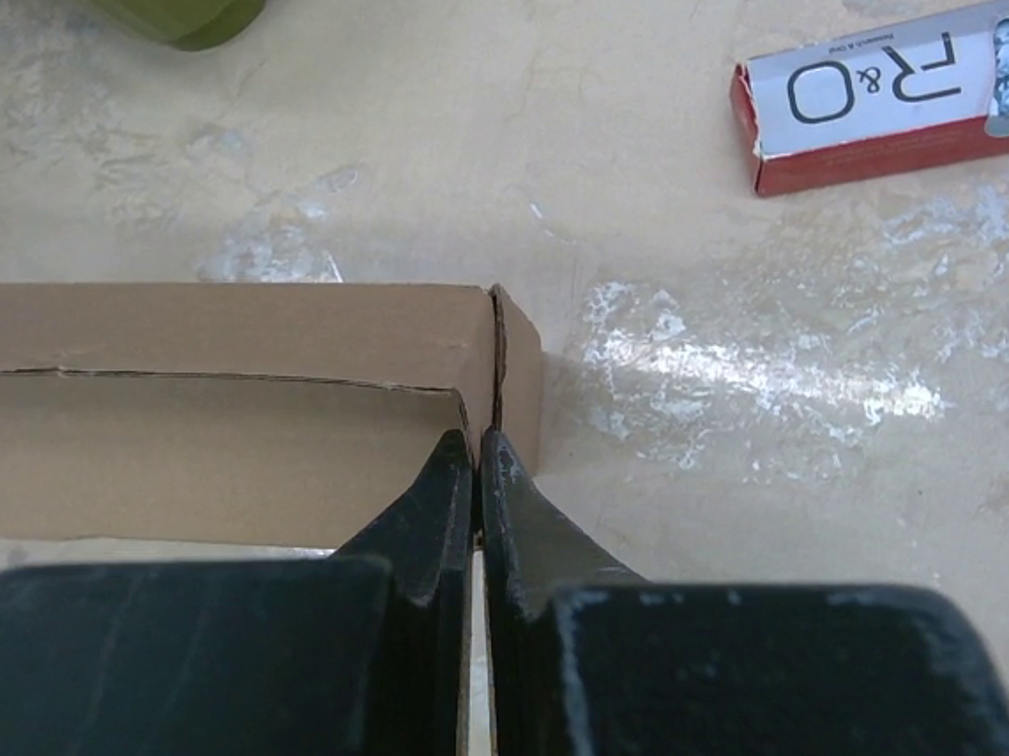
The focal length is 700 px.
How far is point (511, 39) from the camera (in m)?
0.366
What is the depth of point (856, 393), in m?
0.301
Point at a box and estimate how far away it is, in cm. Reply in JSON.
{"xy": [935, 90], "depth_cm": 26.7}
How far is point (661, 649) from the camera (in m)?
0.031
